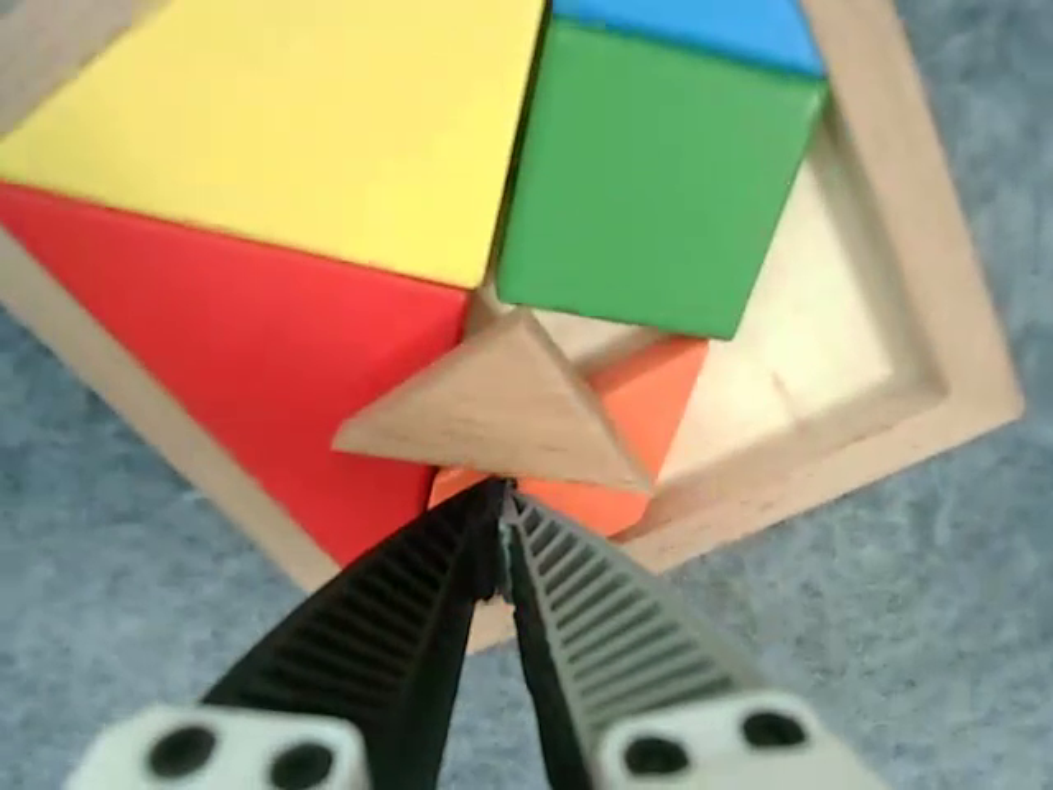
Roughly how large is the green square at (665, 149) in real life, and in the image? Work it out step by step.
True size ≈ 3.5 cm
Edges: (626, 322), (689, 49)
Size in pixels = √((689 - 626)² + (322 - 49)²) = 280 px
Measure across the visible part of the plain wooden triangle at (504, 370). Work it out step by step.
True size ≈ 2.4 cm
Edges: (491, 469), (513, 311)
Size in pixels = √((513 - 491)² + (469 - 311)²) = 160 px
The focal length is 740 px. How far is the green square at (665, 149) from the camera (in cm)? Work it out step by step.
Depth = focal length · true size / size in pixels = 740 · 3.5 / 280 = 9.2 cm
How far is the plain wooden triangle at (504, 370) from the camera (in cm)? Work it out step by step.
Depth = focal length · true size / size in pixels = 740 · 2.4 / 160 = 11.1 cm
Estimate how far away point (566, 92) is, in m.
0.091
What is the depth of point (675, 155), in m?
0.095
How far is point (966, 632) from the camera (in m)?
0.149
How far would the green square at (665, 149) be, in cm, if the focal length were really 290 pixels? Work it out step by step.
Depth = focal length · true size / size in pixels = 290 · 3.5 / 280 = 3.6 cm
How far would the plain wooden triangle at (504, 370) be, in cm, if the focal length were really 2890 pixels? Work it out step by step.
Depth = focal length · true size / size in pixels = 2890 · 2.4 / 160 = 43.4 cm
